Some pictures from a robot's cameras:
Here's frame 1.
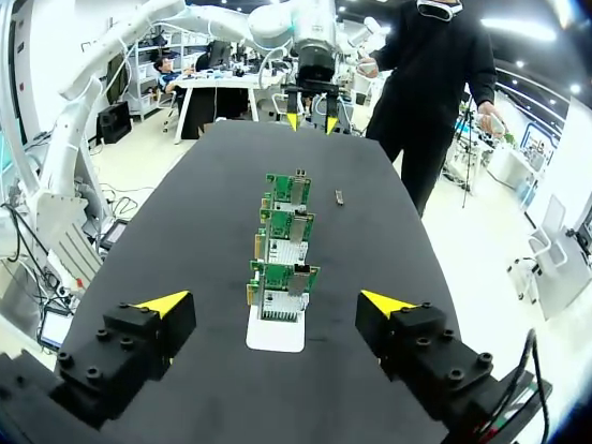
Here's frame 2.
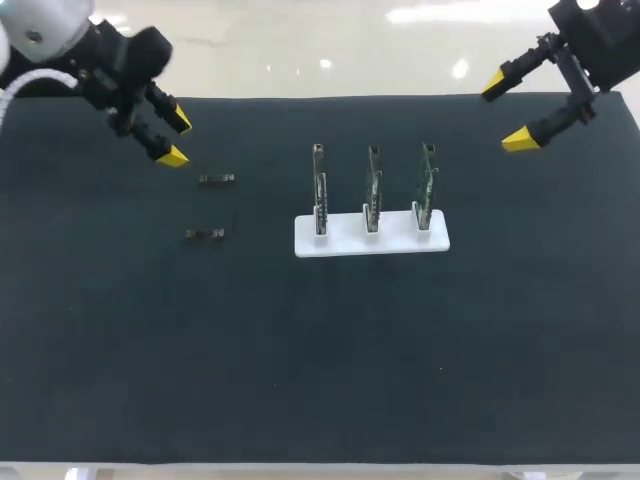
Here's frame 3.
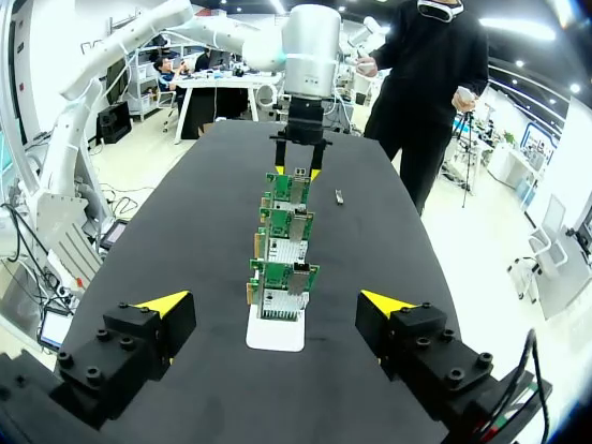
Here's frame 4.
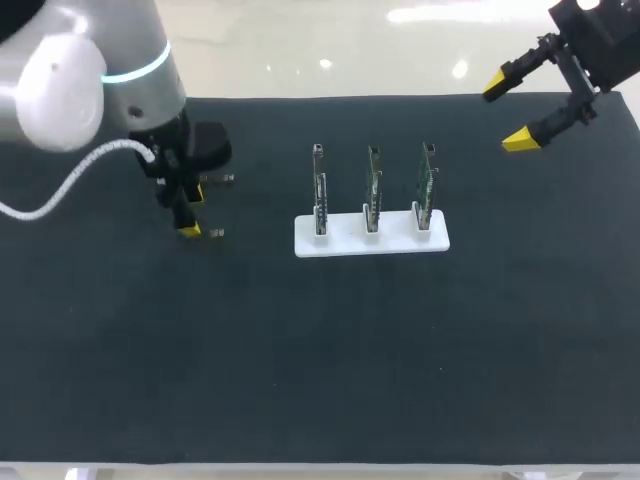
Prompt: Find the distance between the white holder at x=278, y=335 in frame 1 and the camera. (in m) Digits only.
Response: 0.290

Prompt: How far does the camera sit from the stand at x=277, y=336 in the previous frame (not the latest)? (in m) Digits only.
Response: 0.289

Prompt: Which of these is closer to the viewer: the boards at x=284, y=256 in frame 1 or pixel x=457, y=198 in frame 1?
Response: boards at x=284, y=256 in frame 1

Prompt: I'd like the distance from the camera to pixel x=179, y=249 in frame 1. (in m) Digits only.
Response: 0.374

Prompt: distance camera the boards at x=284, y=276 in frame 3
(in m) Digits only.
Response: 0.217

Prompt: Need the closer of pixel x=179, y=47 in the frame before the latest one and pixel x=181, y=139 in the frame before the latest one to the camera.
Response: pixel x=181, y=139 in the frame before the latest one

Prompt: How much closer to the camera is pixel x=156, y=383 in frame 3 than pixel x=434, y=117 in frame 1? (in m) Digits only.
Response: 0.556

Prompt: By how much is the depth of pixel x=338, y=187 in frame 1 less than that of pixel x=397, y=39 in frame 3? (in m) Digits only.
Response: 0.090

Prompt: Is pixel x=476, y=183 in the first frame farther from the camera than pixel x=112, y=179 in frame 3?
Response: Yes.

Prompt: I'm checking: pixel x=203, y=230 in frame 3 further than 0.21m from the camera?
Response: Yes.

